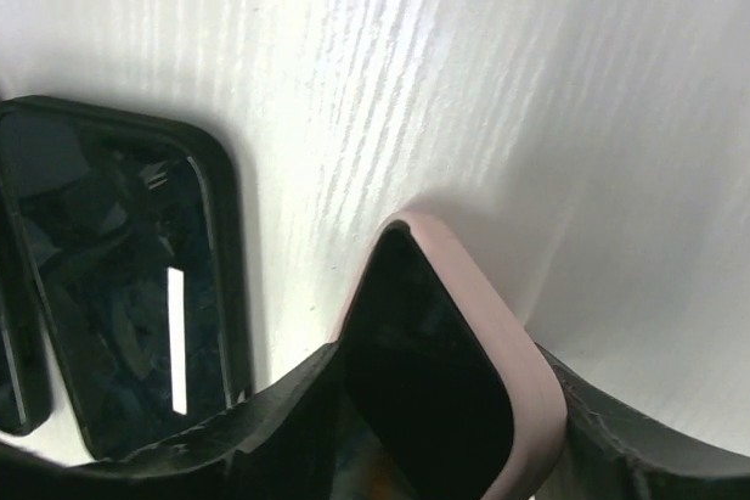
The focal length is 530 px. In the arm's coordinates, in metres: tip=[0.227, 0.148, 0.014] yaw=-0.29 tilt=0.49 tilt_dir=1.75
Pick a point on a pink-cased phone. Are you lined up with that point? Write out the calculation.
Pink-cased phone: at (517, 359)
Going straight down, the gripper lands at: (431, 352)
Gap right in the picture ≈ 0.026 m
Gap up in the picture ≈ 0.024 m
Picture right, in the arm's axes = (cos(yaw), sin(yaw)) = (cos(-0.29), sin(-0.29)) = (0.958, -0.286)
Picture up, in the arm's axes = (-sin(yaw), cos(yaw)) = (0.286, 0.958)
Move = gap right × picture right + gap up × picture up = 0.026 × (0.958, -0.286) + 0.024 × (0.286, 0.958) = (0.032, 0.016) m
New position = tip + move = (0.227, 0.148) + (0.032, 0.016) = (0.259, 0.164) m
Distance to move = √(0.032² + 0.016²) = 0.036 m
Lined up (within 0.02 m)? 0.036 ≥ 0.02, so no
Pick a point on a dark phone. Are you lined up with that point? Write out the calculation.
Dark phone: at (119, 181)
Going straight down, the gripper lands at: (431, 352)
Gap right in the picture ≈ -0.094 m
Gap up in the picture ≈ 0.044 m
Picture right, in the arm's axes = (cos(yaw), sin(yaw)) = (cos(-0.29), sin(-0.29)) = (0.958, -0.286)
Picture up, in the arm's axes = (-sin(yaw), cos(yaw)) = (0.286, 0.958)
Move = gap right × picture right + gap up × picture up = -0.094 × (0.958, -0.286) + 0.044 × (0.286, 0.958) = (-0.077, 0.069) m
New position = tip + move = (0.227, 0.148) + (-0.077, 0.069) = (0.150, 0.217) m
Distance to move = √((-0.077)² + 0.069²) = 0.103 m
Lined up (within 0.02 m)? 0.103 ≥ 0.02, so no
